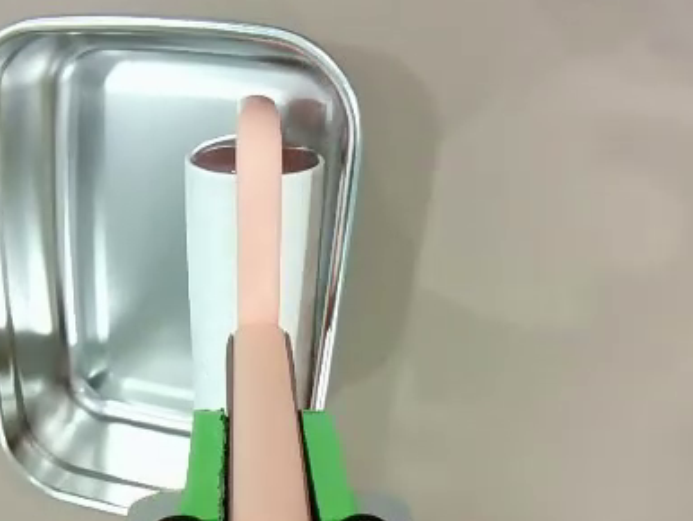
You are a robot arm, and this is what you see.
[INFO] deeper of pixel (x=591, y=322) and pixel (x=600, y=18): pixel (x=591, y=322)
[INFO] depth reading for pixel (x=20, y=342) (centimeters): 23.2
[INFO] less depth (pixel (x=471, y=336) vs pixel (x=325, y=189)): pixel (x=325, y=189)
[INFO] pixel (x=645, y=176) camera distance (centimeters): 23.1
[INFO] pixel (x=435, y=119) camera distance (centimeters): 23.0
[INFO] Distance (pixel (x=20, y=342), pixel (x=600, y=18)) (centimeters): 25.0
